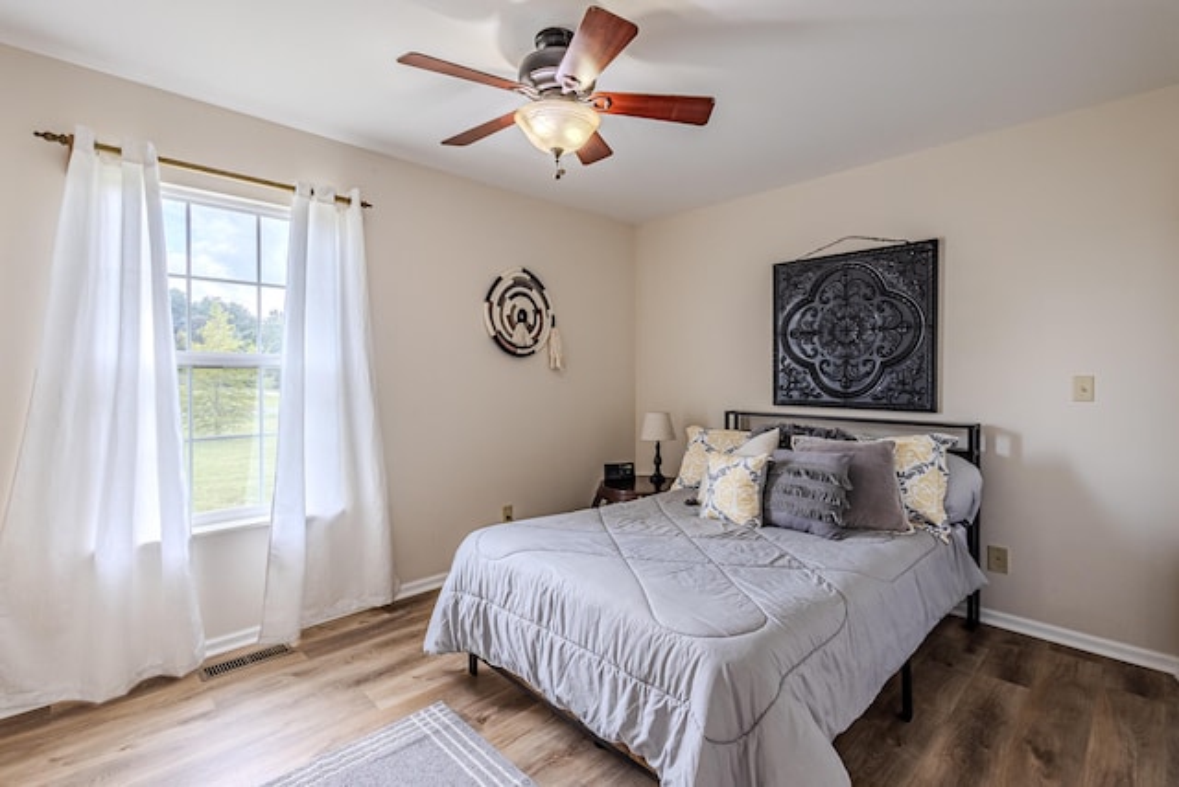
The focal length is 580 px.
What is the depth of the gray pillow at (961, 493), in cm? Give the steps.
Endpoints: (960, 456), (956, 524)
Physical span ≈ 31.1 cm
Span in the image = sqrt((960 - 956)^2 + (524 - 456)^2) = 68 px
Distance = focal length * physical span / span in the image = 580 * 31.1 / 68 = 265.3 cm
